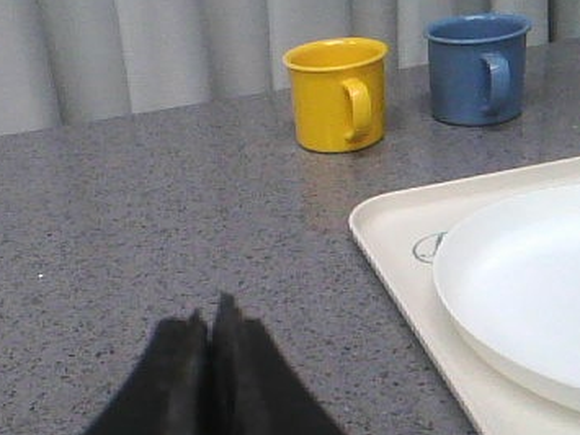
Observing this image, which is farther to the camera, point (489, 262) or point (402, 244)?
point (402, 244)

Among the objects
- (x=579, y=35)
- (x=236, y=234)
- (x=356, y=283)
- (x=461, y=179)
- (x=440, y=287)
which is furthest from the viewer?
(x=579, y=35)

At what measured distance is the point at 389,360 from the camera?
375 mm

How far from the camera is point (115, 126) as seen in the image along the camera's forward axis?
0.716 meters

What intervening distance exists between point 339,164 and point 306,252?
0.132m

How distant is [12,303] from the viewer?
449 millimetres

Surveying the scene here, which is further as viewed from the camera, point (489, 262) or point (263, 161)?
point (263, 161)

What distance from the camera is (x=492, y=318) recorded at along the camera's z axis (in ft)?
1.298

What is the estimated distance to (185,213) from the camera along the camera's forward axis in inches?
21.07

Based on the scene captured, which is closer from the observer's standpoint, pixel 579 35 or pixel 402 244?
pixel 402 244

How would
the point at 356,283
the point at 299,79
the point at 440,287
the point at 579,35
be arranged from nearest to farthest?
1. the point at 440,287
2. the point at 356,283
3. the point at 299,79
4. the point at 579,35

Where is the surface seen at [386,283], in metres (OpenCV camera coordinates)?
(0.048, 0.033, 0.415)

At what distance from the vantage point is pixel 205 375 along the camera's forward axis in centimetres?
10.9

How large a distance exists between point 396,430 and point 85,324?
0.177 meters

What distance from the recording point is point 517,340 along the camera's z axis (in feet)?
1.242

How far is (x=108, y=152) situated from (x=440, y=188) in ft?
0.943

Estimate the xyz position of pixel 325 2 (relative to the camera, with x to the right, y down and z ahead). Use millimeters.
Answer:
(33, -200, 749)

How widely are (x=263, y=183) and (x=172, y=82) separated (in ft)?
0.730

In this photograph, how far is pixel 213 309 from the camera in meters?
0.423

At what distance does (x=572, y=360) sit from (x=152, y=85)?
48.8 cm

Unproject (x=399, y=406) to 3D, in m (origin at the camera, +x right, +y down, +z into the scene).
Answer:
(0.046, 0.079, 0.347)

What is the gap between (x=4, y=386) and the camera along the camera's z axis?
37.9 centimetres

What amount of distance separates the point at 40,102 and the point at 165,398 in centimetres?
67.3
